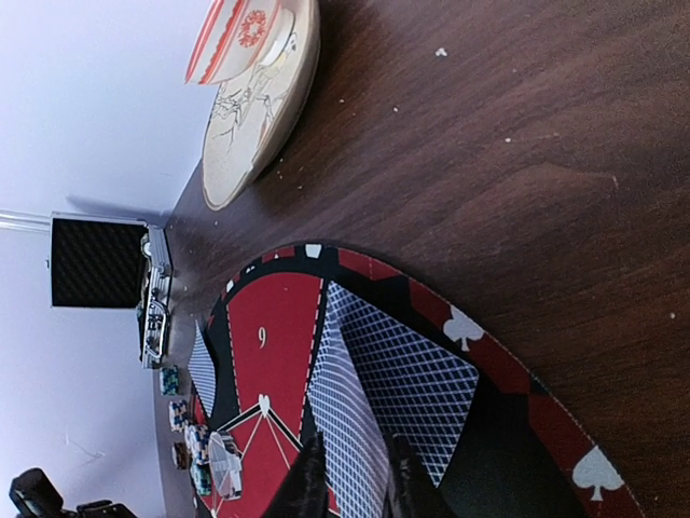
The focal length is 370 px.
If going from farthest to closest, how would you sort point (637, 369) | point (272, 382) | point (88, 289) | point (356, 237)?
point (88, 289) > point (272, 382) > point (356, 237) > point (637, 369)

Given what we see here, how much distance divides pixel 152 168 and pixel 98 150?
0.312ft

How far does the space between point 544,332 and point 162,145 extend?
519 millimetres

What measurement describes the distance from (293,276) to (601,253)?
0.153 metres

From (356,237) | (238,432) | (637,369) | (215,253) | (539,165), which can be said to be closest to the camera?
(637,369)

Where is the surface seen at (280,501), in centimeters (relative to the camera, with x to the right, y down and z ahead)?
(-1.4, 4.8, 6.0)

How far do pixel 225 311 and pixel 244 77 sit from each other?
0.218 meters

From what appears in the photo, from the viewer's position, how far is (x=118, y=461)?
0.612m

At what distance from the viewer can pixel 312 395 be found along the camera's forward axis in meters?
0.167

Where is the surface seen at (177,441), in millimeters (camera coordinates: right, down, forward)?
(-254, 272, 448)

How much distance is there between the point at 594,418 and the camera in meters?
0.072

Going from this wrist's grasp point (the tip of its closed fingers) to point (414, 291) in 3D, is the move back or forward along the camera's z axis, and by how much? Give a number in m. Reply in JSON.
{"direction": "forward", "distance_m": 0.034}

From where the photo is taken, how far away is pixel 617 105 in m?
0.075

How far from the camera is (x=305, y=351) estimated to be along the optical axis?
0.179m

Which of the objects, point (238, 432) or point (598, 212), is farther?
point (238, 432)

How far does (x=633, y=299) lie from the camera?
0.070 metres

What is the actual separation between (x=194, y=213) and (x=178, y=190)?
17.7cm

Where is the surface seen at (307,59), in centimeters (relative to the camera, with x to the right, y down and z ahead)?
(-2.4, -10.8, 18.2)

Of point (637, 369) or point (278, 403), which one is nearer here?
point (637, 369)

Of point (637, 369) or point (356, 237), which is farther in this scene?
point (356, 237)

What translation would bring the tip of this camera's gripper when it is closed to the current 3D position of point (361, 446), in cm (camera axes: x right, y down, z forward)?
(0.2, 1.6, 3.1)

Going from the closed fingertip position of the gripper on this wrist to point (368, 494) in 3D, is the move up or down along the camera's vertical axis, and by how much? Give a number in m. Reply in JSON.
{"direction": "down", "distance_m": 0.033}

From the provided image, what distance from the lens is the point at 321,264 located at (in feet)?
0.579

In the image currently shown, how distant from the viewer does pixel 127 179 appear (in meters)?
0.527

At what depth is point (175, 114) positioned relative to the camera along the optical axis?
0.401 meters

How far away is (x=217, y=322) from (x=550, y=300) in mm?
278

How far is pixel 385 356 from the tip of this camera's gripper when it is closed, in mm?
43
